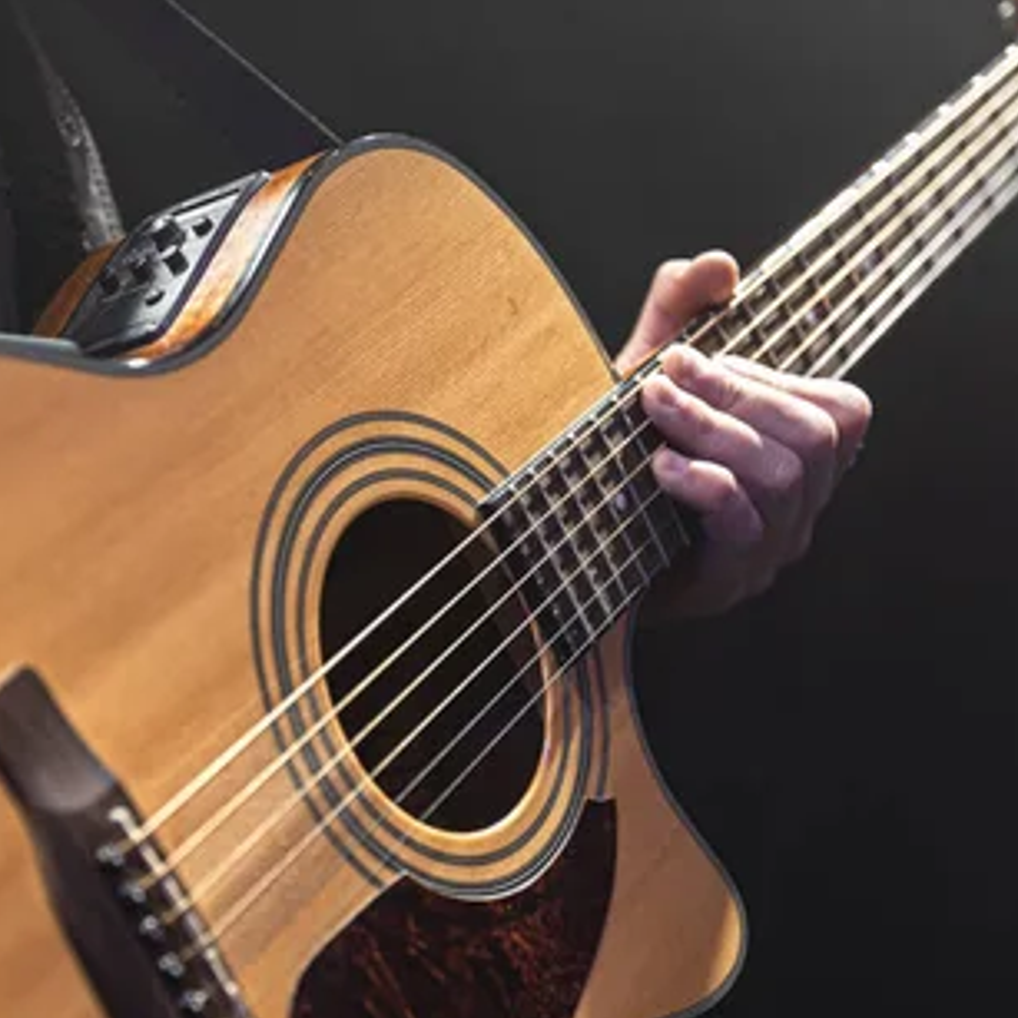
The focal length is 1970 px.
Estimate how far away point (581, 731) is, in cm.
57.0
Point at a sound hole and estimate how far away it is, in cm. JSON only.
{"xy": [432, 668], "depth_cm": 52.6}
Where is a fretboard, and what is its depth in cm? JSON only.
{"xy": [784, 326], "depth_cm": 66.5}
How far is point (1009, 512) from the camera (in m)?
0.876
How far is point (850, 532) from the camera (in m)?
0.852
